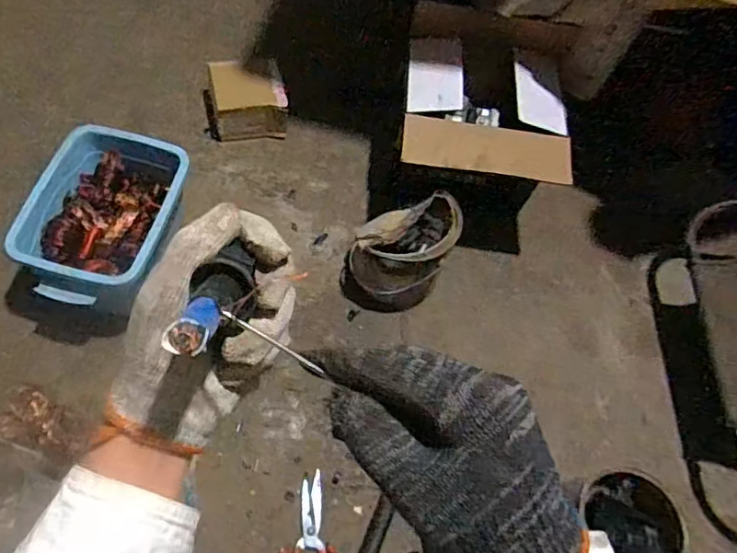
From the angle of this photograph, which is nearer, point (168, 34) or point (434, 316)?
point (434, 316)

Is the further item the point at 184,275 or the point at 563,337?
the point at 563,337

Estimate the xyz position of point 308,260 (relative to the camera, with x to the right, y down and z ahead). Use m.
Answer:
(-0.107, -0.026, 0.985)

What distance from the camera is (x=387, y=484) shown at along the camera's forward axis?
0.759 feet

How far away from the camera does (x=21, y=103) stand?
1.07 metres

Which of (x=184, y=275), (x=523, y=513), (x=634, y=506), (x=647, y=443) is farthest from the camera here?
(x=647, y=443)

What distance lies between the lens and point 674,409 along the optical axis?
92.4 centimetres

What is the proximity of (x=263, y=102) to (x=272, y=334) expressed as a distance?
32.54 inches

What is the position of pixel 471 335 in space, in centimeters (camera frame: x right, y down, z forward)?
(17.2, 10.1, 95.3)

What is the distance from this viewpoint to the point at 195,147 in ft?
3.45

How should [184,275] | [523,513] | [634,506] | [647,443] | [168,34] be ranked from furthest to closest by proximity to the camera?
1. [168,34]
2. [647,443]
3. [634,506]
4. [184,275]
5. [523,513]

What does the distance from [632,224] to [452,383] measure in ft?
3.08

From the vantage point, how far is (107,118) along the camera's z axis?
3.534 feet

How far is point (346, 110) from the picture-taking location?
1.10 metres

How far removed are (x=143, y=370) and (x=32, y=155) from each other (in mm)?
938

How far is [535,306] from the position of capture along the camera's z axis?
987 millimetres

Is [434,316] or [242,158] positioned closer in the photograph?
[434,316]

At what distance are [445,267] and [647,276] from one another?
363 mm

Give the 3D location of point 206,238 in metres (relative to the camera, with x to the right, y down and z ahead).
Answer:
(-0.079, -0.018, 0.269)

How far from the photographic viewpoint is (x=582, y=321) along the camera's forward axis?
0.99 metres

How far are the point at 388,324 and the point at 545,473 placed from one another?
0.72 metres

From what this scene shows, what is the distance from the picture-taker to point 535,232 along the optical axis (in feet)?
3.40

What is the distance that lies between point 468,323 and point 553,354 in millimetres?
146
